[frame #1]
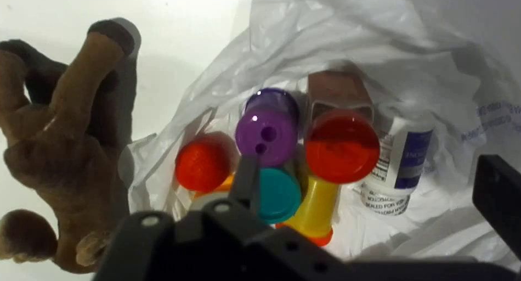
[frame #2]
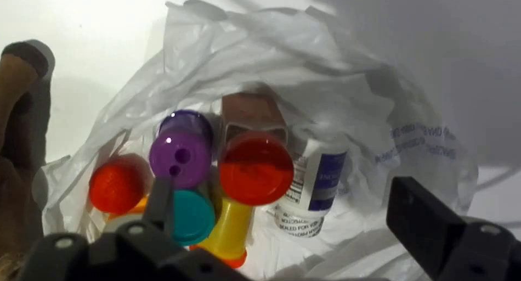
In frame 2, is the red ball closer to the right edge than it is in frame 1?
no
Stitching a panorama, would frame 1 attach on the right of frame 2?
no
